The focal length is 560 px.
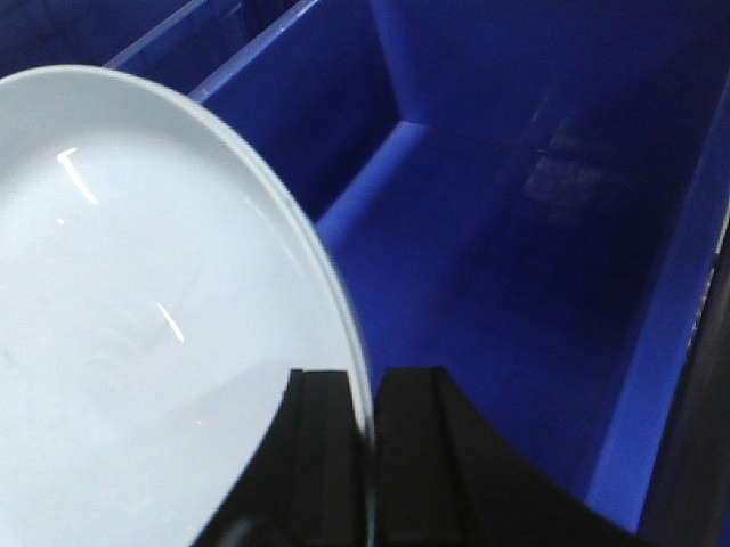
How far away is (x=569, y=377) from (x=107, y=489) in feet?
1.08

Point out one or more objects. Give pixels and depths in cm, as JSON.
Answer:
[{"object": "open blue crate", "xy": [491, 286], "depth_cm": 46.4}]

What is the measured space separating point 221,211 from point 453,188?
0.42 meters

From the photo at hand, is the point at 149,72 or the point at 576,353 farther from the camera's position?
the point at 149,72

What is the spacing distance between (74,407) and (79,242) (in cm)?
4.7

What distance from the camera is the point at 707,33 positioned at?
1.289 feet

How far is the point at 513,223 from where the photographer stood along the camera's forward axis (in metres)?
0.50

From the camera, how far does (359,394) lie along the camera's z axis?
10.8 cm

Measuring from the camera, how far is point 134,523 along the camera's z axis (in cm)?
15.3

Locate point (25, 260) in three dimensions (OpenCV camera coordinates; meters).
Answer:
(-0.100, 0.001, 0.169)

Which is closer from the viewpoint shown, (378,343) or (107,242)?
(107,242)

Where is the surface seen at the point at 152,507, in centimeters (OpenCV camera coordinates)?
(-5.6, 6.7, 15.1)

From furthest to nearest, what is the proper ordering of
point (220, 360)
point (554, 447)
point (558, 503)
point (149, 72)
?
1. point (149, 72)
2. point (554, 447)
3. point (220, 360)
4. point (558, 503)

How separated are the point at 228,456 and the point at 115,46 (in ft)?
2.54

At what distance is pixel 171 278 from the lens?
151 mm

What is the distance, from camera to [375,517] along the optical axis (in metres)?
0.08

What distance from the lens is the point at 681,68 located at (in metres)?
0.42

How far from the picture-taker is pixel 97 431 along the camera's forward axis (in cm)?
15.9
